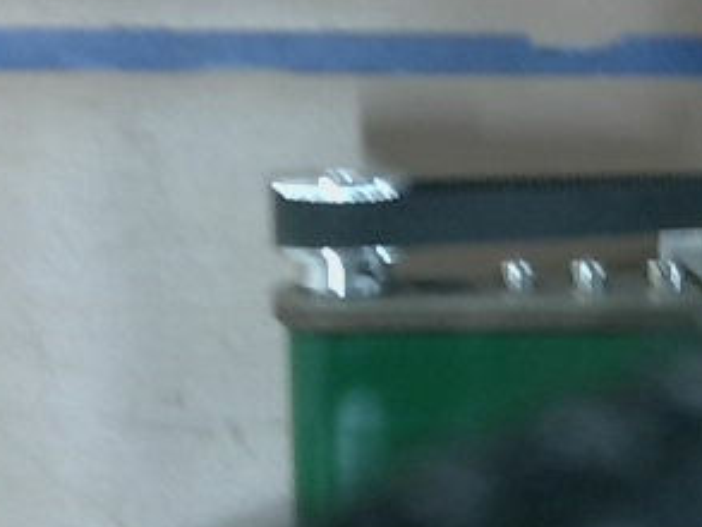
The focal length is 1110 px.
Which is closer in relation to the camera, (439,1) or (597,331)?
(597,331)

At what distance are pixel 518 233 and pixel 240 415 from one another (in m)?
0.107

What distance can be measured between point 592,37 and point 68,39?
12.5cm

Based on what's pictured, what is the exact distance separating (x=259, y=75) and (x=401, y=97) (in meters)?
0.034

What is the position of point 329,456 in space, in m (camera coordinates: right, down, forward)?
(-0.004, 0.037, 0.216)

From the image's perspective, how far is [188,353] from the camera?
0.288 m

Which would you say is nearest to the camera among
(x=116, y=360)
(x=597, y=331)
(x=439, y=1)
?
(x=597, y=331)

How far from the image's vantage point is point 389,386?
211mm

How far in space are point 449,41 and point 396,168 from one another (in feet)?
0.110

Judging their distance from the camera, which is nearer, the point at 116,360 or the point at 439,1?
the point at 439,1

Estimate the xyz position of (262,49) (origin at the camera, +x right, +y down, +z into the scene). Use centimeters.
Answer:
(-2.1, -5.2, 27.1)

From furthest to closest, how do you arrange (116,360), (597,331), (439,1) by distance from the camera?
(116,360) → (439,1) → (597,331)

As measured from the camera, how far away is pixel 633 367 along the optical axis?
20.4 cm

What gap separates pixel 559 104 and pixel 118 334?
123mm

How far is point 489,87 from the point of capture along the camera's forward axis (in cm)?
26.8

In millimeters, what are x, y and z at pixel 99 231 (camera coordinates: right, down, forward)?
(-61, -8, 283)

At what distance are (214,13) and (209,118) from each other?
25 mm

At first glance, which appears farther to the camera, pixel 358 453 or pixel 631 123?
pixel 631 123

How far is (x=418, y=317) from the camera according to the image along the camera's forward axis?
208 mm

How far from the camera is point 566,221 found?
0.213 metres

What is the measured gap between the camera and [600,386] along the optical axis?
7.94 inches

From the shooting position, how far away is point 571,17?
0.263 m

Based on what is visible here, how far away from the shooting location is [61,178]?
11.09 inches
